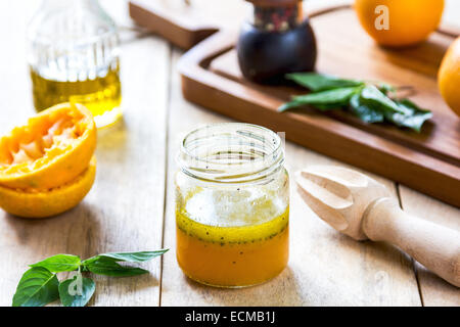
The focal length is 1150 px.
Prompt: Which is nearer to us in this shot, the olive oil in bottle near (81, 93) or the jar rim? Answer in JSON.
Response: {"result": "jar rim"}

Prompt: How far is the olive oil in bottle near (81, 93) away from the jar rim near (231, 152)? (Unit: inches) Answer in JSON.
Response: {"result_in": 7.2}

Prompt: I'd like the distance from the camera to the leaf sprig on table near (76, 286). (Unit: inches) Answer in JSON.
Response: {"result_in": 26.5}

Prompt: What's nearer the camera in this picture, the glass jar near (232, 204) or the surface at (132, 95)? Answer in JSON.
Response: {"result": "glass jar near (232, 204)"}

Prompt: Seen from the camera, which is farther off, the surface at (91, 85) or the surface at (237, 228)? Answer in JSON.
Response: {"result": "surface at (91, 85)"}

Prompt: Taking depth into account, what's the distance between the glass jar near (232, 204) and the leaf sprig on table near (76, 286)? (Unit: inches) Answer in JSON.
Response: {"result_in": 4.1}

